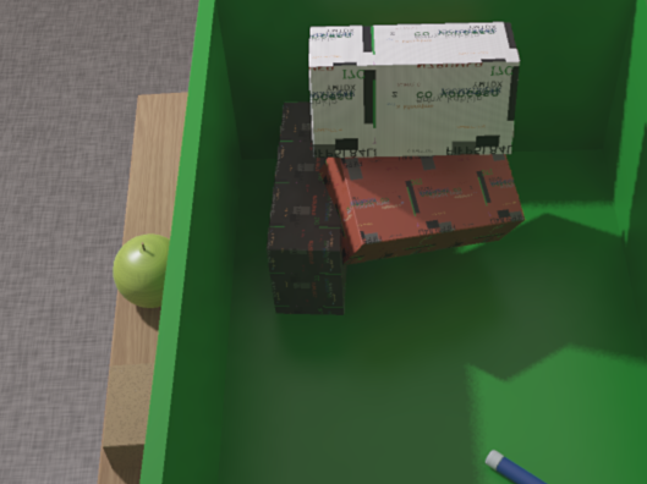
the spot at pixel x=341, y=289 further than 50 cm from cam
yep

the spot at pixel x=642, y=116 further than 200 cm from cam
nope

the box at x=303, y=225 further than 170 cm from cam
nope

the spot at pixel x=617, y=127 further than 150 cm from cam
nope

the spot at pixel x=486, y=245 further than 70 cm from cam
yep

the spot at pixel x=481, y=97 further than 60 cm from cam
yep

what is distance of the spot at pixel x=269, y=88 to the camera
About 104.6 cm from the camera.

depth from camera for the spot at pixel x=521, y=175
Looks like 109.5 cm.

